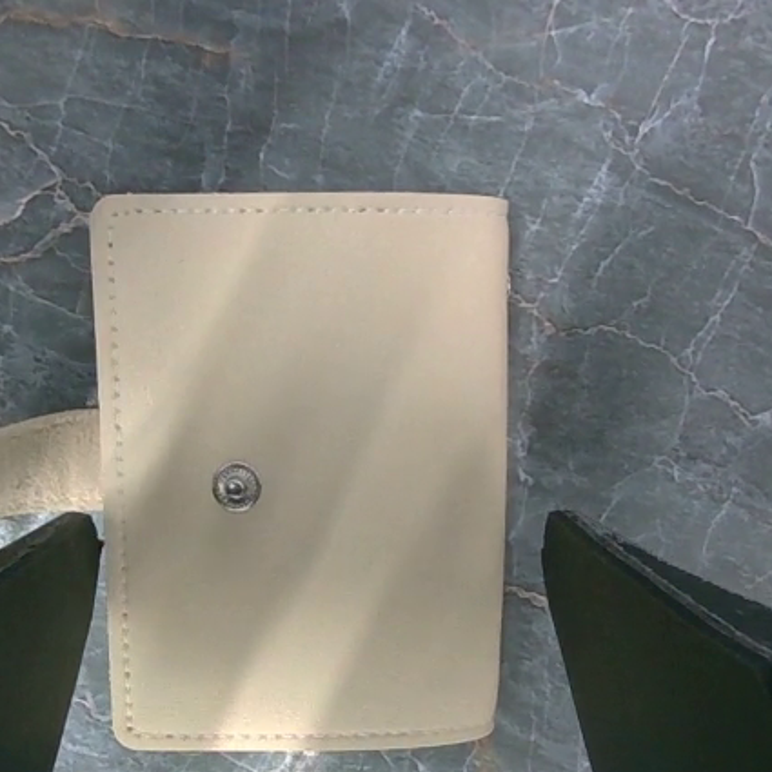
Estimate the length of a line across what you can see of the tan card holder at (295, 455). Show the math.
Actual size ~ 10.3 cm
Edge pixels: (181, 195), (181, 749)
Apparent size = 749 - 195 = 554 px
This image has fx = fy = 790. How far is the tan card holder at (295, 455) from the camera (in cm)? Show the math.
Distance from the camera = focal length * actual size / apparent size = 790 * 10.3 / 554 = 14.7 cm
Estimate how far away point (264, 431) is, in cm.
14.3
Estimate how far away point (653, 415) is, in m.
0.159
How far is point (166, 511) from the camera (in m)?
0.145
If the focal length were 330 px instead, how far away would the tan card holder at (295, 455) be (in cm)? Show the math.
Distance from the camera = focal length * actual size / apparent size = 330 * 10.3 / 554 = 6.1 cm
